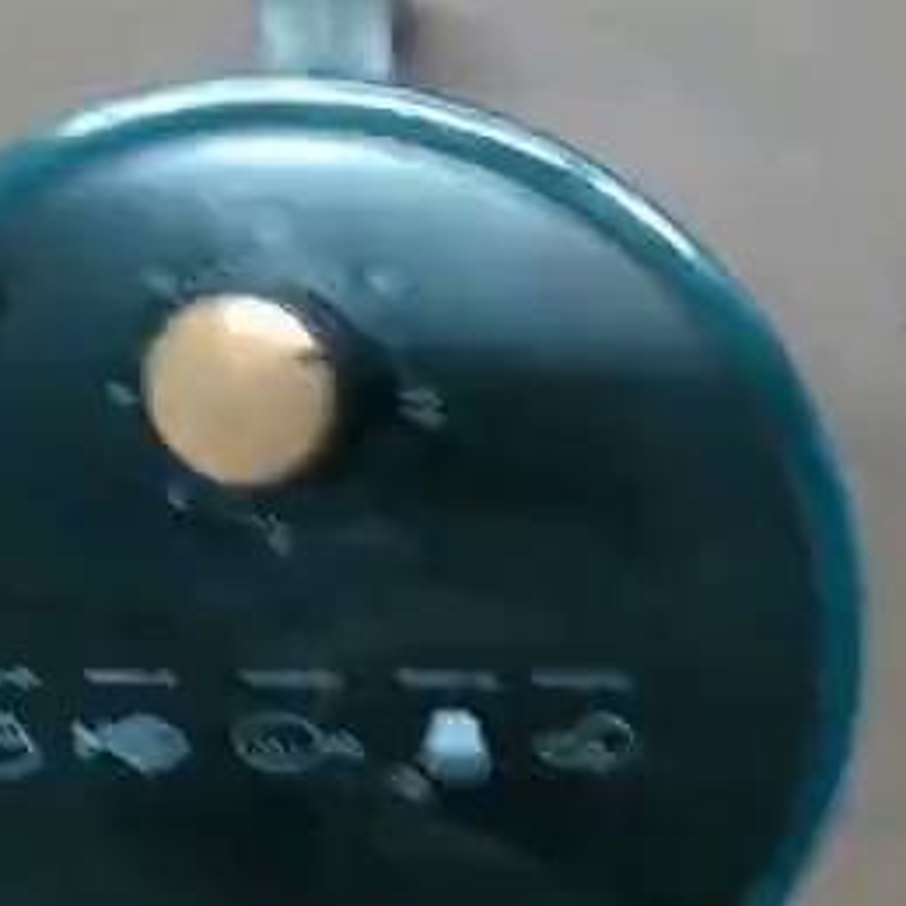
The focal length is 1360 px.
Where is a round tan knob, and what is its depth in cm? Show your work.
Location: (239, 379)
Opposite edges: (145, 390), (337, 390)
Span in the image = 337 − 145 = 192 px
Physical span ≈ 3.1 cm
Depth = focal length × physical span / span in the image = 1360 × 3.1 / 192 = 22.0 cm
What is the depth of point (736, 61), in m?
0.472
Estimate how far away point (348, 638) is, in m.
0.248
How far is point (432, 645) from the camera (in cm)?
24.8
